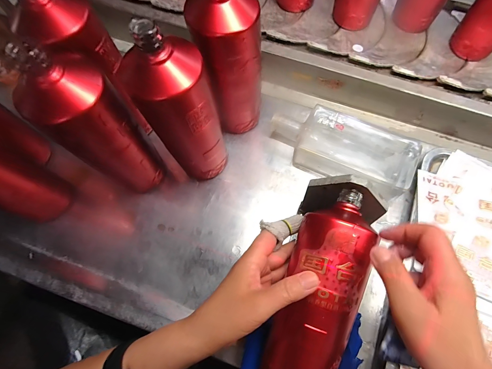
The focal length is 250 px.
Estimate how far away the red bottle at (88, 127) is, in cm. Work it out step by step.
Edge pixels: (21, 72), (164, 176)
True size: about 21.9 cm
Size in pixels = sqrt((164 - 21)^2 + (176 - 72)^2) = 177 px
Depth = focal length * true size / size in pixels = 250 * 21.9 / 177 = 30.9 cm
